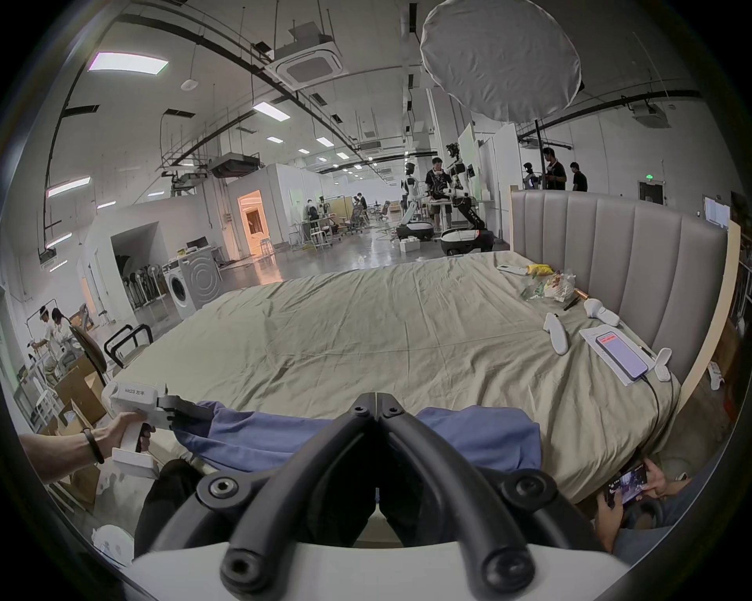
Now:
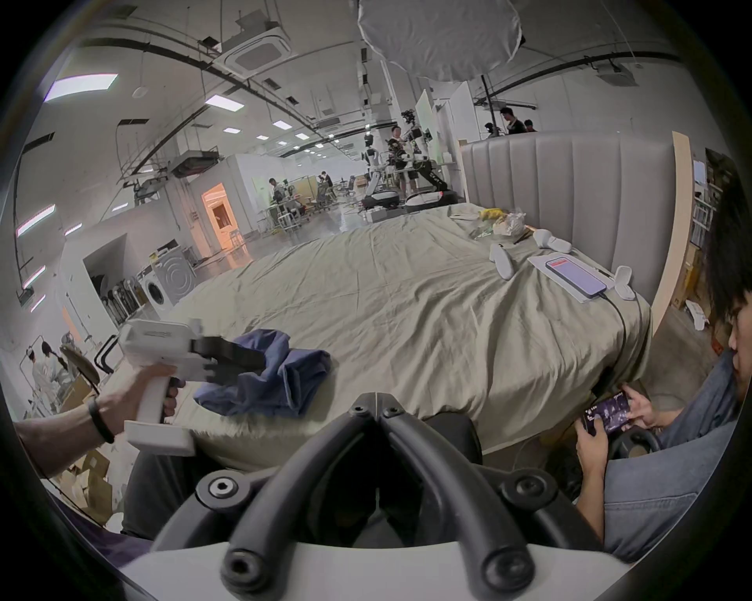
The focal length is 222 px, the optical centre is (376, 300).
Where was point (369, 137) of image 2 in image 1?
[410, 166]
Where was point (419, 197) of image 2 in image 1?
[456, 233]
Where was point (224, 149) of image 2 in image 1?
[265, 157]
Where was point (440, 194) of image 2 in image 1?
[476, 232]
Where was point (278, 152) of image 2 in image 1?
[317, 167]
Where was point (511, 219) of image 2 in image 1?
[564, 283]
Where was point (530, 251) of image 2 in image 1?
[580, 320]
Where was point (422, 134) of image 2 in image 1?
[465, 169]
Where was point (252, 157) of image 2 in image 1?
[292, 169]
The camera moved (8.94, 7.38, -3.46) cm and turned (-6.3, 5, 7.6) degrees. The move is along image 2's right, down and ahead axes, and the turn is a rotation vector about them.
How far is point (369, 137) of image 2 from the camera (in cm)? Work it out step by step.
Same point in image 1: (410, 166)
Lens distortion: too large to triangulate
Estimated depth ~ 346.8 cm
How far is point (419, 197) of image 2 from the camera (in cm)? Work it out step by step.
Same point in image 1: (456, 233)
Lens distortion: too large to triangulate
Estimated depth ~ 269.9 cm
